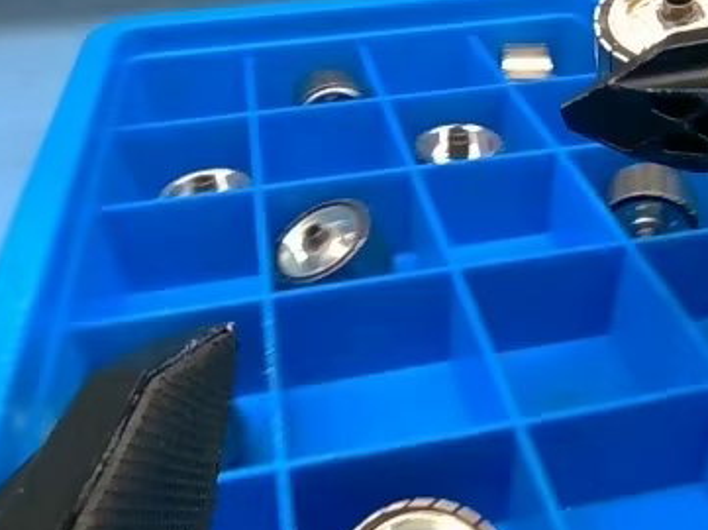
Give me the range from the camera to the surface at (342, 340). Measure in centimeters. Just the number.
22.0

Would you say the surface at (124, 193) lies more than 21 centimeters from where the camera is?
yes

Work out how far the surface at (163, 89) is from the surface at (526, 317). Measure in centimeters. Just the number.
18.8

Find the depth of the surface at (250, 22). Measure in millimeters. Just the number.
333

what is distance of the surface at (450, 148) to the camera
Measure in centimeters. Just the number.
28.3

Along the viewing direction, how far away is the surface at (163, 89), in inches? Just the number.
12.9

